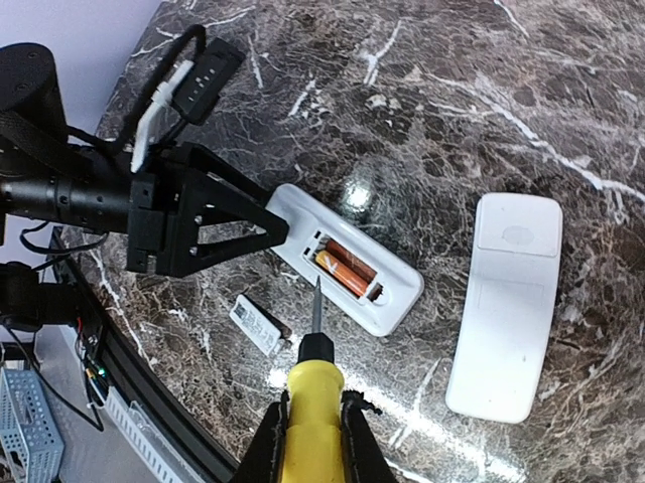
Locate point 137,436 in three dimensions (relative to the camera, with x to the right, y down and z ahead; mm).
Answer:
(-213, 236, 337)

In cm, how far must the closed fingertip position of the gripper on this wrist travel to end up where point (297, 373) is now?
1.5

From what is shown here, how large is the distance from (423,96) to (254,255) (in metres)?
0.184

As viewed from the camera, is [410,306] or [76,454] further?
[76,454]

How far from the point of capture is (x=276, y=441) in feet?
0.233

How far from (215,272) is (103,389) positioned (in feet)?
0.919

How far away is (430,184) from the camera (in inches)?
8.67

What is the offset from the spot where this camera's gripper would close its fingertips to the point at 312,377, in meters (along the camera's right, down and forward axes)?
(0.000, -0.011, 0.006)

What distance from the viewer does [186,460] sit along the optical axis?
0.296m

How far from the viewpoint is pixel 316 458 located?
6.4cm

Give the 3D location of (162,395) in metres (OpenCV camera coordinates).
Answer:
(-0.162, 0.167, 0.324)

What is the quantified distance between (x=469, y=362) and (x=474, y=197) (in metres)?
0.103

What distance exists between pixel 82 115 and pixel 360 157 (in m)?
0.528

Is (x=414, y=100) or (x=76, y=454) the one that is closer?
(x=414, y=100)

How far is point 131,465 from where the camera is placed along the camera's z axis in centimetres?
34.1

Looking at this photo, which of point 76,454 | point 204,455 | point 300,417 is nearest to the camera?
point 300,417

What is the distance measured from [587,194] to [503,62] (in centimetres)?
11.1

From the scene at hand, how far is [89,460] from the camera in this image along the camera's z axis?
40.4 centimetres

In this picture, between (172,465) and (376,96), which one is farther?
(172,465)

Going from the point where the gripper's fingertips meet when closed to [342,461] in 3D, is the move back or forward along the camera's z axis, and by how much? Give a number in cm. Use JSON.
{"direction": "back", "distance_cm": 2.9}

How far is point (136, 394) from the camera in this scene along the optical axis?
0.349m

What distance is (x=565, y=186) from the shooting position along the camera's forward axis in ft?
0.574

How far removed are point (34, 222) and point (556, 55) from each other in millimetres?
782

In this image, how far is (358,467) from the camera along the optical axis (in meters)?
0.060

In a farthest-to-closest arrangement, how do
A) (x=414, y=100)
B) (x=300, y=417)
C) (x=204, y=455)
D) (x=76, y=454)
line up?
(x=76, y=454), (x=204, y=455), (x=414, y=100), (x=300, y=417)

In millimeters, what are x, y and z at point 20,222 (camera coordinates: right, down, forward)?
(-546, -36, 484)

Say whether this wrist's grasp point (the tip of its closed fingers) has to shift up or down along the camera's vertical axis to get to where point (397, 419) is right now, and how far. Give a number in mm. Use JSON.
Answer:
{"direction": "down", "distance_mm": 68}
